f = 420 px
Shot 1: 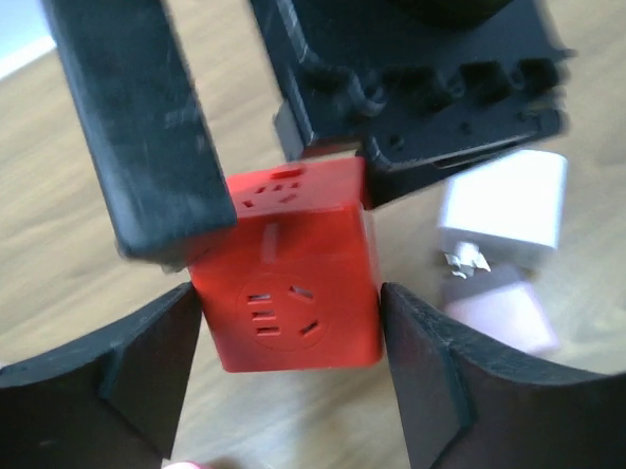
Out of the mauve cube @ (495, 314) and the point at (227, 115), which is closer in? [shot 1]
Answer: mauve cube @ (495, 314)
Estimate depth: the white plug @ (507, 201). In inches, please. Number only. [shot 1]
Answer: 8.3
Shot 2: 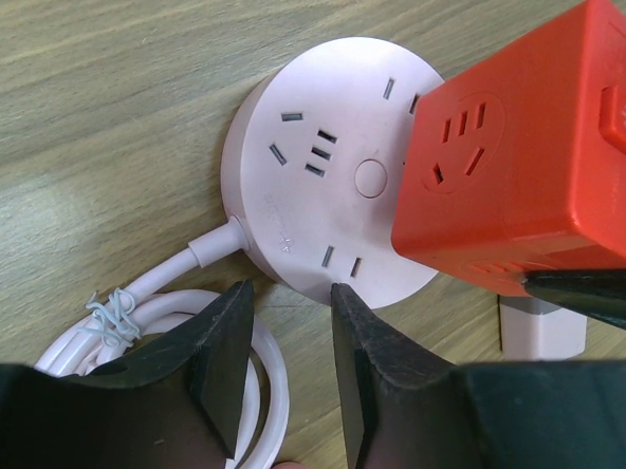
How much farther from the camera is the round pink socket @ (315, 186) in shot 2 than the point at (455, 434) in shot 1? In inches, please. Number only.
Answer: 2.8
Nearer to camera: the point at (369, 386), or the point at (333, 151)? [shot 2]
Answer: point at (369, 386)
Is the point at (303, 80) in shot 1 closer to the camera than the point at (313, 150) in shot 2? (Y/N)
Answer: Y
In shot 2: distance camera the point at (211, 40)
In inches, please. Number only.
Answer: 6.0
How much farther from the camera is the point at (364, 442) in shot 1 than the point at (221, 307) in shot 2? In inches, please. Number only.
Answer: 3.4
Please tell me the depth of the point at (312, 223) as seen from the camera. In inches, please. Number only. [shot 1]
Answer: 4.7
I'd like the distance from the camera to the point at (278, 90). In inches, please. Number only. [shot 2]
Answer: 5.4
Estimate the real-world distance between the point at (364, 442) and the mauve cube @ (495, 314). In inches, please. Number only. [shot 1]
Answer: 3.5
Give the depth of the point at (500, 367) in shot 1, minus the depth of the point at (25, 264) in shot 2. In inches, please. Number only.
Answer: -2.5
